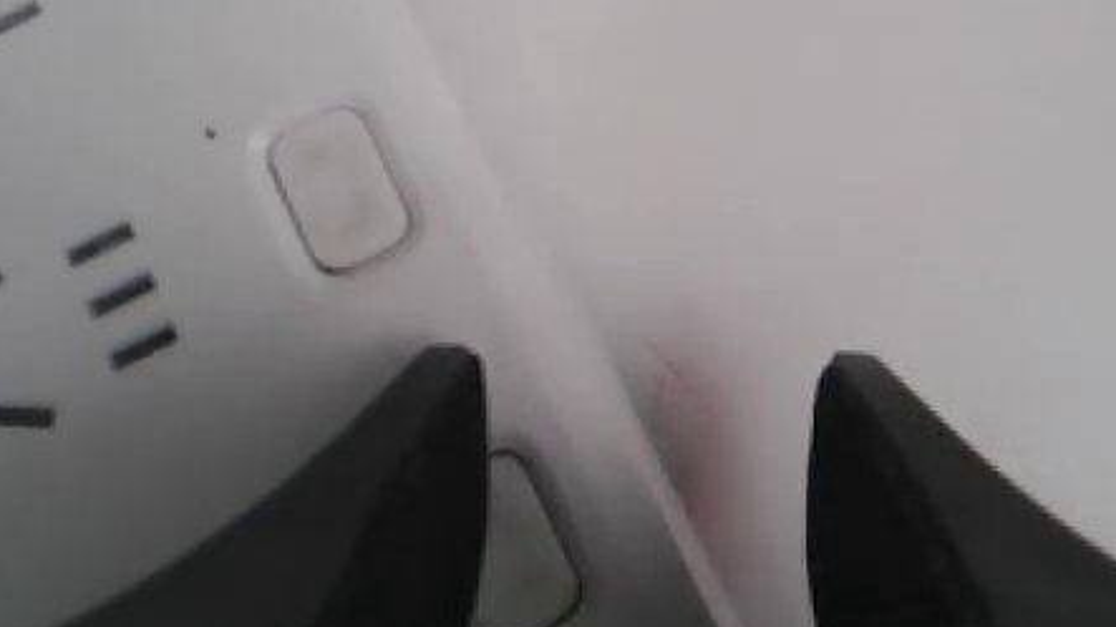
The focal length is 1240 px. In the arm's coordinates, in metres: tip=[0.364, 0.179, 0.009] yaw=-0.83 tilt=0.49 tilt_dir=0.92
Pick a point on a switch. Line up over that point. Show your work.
Switch: at (527, 547)
Spot straight below the gripper: (654, 501)
Error right in the picture ≈ -0.013 m
Error up in the picture ≈ -0.005 m
Picture right, in the arm's axes = (cos(yaw), sin(yaw)) = (cos(-0.83), sin(-0.83)) = (0.675, -0.738)
Picture up, in the arm's axes = (-sin(yaw), cos(yaw)) = (0.738, 0.675)
Move = error right × picture right + error up × picture up = -0.013 × (0.675, -0.738) + (-0.005) × (0.738, 0.675) = (-0.012, 0.006) m
Target = tip + move = (0.364, 0.179) + (-0.012, 0.006) = (0.352, 0.185) m
Length of the move = √((-0.012)² + 0.006²) = 0.013 m
Already lined up (within 0.02 m)? 0.013 < 0.02, so yes
